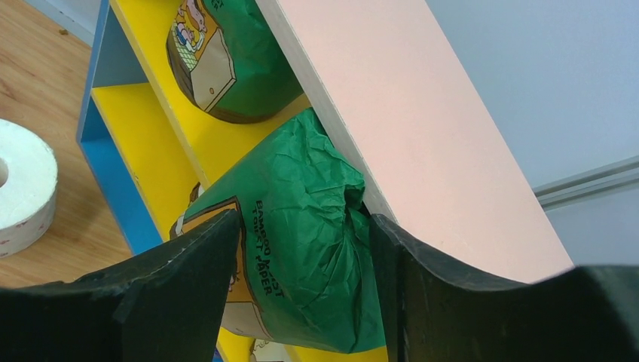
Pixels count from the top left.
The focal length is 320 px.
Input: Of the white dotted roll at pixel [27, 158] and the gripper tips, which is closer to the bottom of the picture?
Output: the gripper tips
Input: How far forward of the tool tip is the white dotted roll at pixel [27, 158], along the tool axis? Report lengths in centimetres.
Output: 12.7 centimetres
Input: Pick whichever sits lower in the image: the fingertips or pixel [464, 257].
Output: pixel [464, 257]
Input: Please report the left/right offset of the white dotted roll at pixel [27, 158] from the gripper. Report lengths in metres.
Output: 0.269 metres to the left
